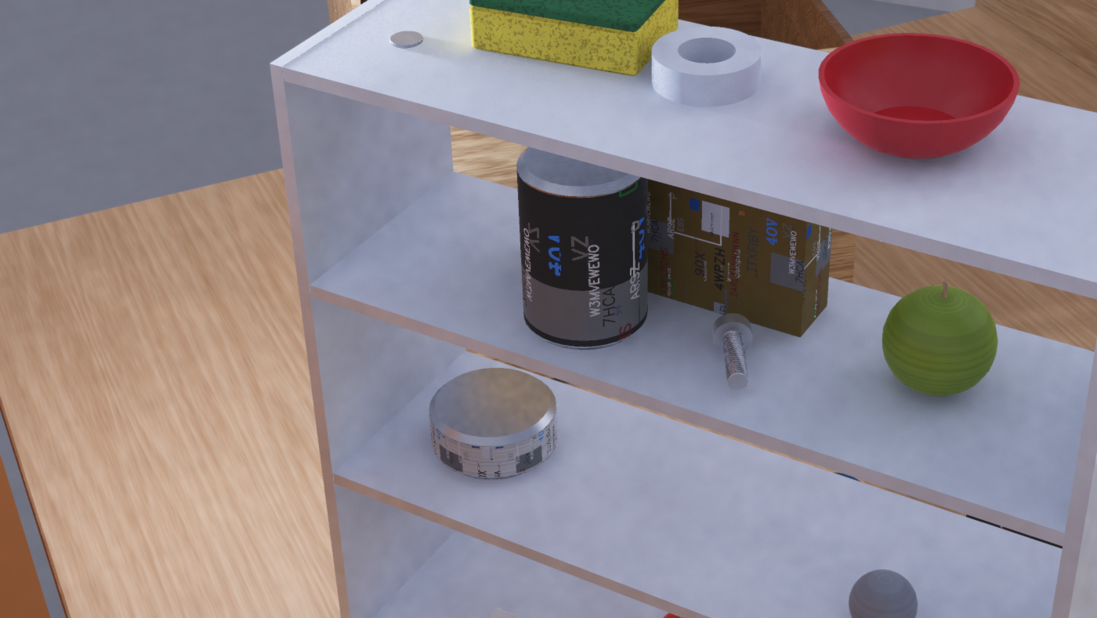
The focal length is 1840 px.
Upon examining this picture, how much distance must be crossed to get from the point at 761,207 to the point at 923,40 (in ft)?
0.473

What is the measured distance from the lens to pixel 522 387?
4.065 feet

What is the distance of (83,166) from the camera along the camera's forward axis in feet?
11.931

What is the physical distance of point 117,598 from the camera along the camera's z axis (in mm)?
1364

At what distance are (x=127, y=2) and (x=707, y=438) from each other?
130.56 inches

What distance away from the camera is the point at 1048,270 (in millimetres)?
859

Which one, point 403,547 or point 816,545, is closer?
point 816,545

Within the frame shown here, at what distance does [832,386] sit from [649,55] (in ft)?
0.700

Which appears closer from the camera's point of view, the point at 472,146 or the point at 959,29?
the point at 472,146

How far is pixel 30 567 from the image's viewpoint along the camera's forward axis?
0.806 meters

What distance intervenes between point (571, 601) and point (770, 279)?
1.205 feet

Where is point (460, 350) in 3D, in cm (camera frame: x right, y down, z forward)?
(-6.4, 3.0, 133.1)

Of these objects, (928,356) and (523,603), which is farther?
(523,603)

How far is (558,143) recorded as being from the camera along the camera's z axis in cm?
97.8

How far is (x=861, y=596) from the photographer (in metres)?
1.066

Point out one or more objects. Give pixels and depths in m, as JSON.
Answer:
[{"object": "can", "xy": [494, 423], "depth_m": 1.208}, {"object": "coin", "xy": [406, 39], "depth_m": 1.079}]

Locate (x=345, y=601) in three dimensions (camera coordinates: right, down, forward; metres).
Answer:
(-0.142, 0.204, 1.291)

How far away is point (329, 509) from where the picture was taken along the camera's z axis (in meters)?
1.247
